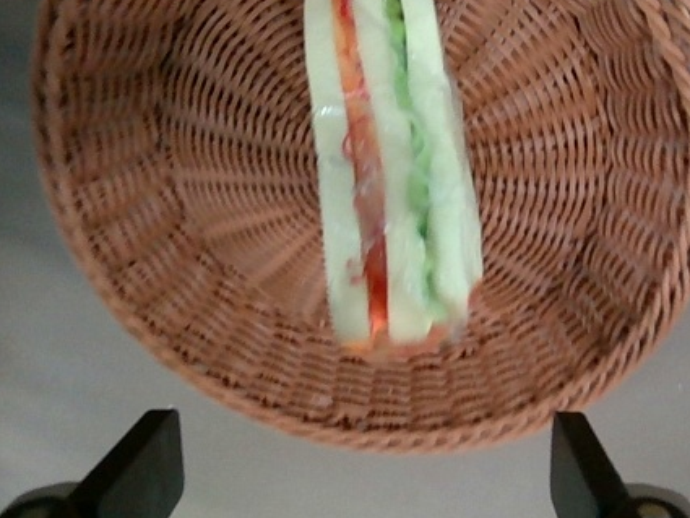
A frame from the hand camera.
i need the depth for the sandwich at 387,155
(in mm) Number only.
212

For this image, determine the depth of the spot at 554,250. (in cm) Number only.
30.0

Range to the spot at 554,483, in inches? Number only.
5.6

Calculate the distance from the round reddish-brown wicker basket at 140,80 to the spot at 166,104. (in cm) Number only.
1.7

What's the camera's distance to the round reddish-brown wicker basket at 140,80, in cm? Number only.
29.8

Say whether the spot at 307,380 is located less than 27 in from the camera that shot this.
yes

